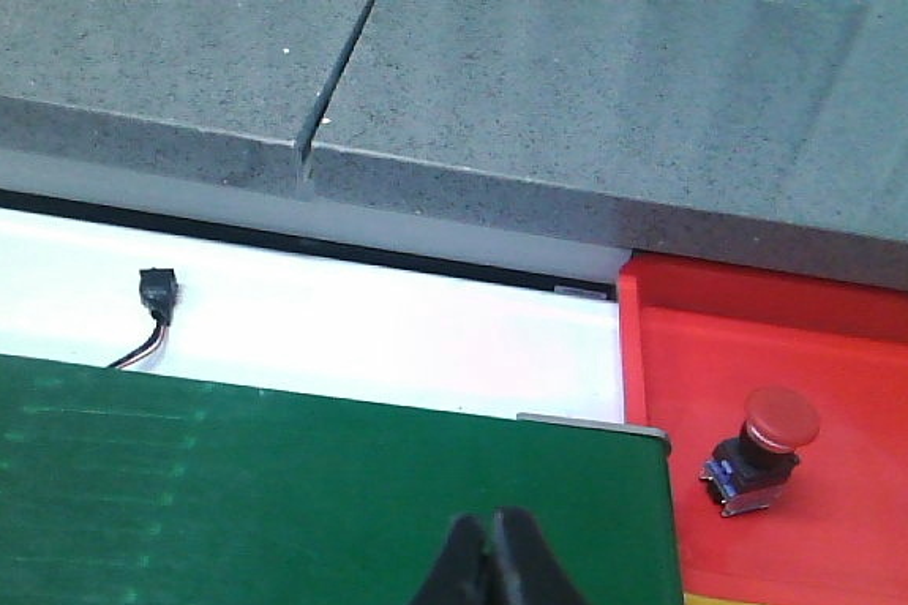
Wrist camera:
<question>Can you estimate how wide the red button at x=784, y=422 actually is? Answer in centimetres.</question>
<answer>3.6 cm.</answer>
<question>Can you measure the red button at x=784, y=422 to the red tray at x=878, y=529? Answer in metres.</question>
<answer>0.113 m.</answer>
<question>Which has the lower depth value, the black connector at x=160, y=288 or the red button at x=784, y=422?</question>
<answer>The red button.</answer>
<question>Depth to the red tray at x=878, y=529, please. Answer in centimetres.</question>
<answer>45.1 cm.</answer>
